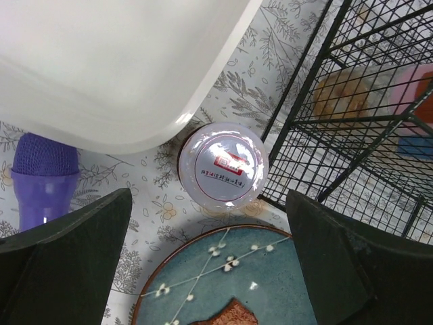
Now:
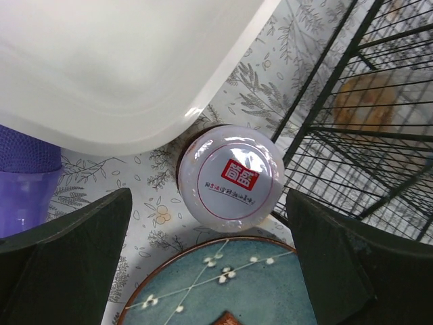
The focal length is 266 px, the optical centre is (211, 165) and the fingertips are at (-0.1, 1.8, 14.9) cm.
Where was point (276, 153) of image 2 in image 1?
[259, 143]
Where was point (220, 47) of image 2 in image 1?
[206, 60]
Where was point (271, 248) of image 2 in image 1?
[269, 235]
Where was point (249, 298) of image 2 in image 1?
[254, 285]
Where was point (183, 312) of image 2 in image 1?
[193, 300]
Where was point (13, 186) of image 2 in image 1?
[40, 188]
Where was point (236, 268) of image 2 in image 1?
[239, 256]
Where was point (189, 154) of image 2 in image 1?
[185, 148]
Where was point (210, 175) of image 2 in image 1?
[205, 164]
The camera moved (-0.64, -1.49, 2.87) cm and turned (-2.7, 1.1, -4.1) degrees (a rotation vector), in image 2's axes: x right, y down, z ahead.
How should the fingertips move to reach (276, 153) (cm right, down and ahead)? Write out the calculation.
In image 1: (259, 143)
Lens distortion: small
Without the rotation = (259, 143) rotated by (2.7, -1.1, 4.1) degrees = (256, 134)
Parallax in x = 256 - 276 = -20 px
Pixels from centre = 256 - 211 = 45 px
Depth = (focal length × move right - pixels from centre × move ahead) / parallax = (266 × (-0.64) - 45 × 2.87) / (-20) = (-170.24 - 129.15) / (-20) = -299.39 / (-20) = 15.0 cm
Right of the camera = (x - centre x) × depth / focal length = (276 - 211) × 15.0 / 266 = 3.7 cm
Down from the camera = (y - centre y) × depth / focal length = (153 - 165) × 15.0 / 266 = -0.7 cm
From the fingertips = (right, down, depth) - fingertips = (3.7, -0.7, 15.0) - (-0.1, 1.8, 14.9) = (3.8, -2.5, 0.1) cm
Between the fingers? no
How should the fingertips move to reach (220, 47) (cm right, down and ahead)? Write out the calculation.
In image 1: (206, 60)
Lens distortion: small, but the shift is too small to rely on once the turn is undone
Estimated depth ≈ 16.3 cm
Right of the camera = (x - centre x) × depth / focal length = (220 - 211) × 16.3 / 266 = 0.6 cm
Down from the camera = (y - centre y) × depth / focal length = (47 - 165) × 16.3 / 266 = -7.2 cm
From the fingertips = (right, down, depth) - fingertips = (0.6, -7.2, 16.3) - (-0.1, 1.8, 14.9) = (0.7, -9.0, 1.4) cm
Between the fingers? no
